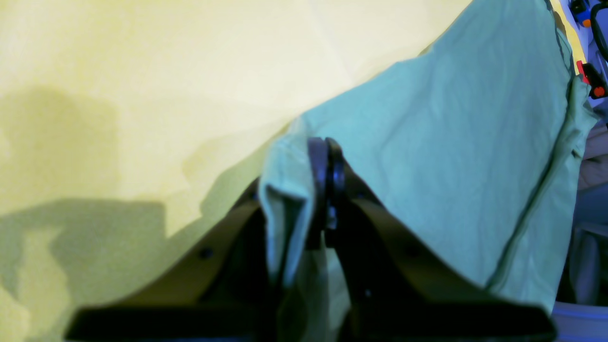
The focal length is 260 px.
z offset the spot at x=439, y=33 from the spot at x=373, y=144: 6 cm
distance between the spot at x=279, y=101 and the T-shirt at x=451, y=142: 14 cm
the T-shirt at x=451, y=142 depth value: 19 cm
